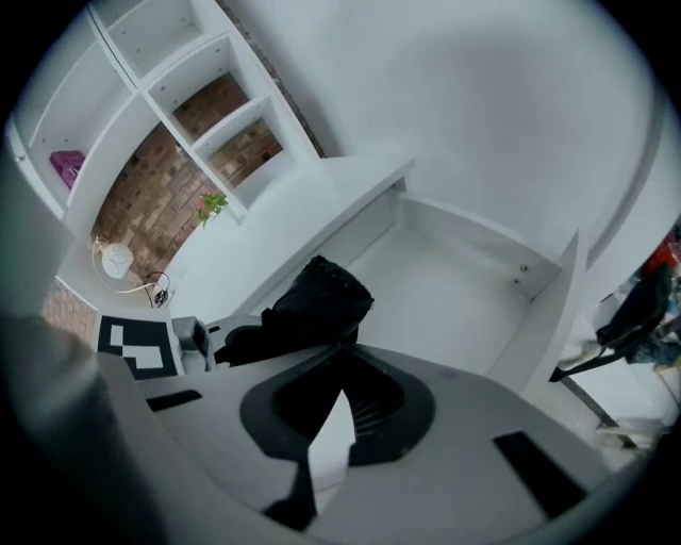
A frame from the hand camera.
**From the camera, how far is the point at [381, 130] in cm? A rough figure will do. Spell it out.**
forty centimetres

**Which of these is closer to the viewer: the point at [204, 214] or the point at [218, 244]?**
the point at [204, 214]

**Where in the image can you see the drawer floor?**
[457, 286]

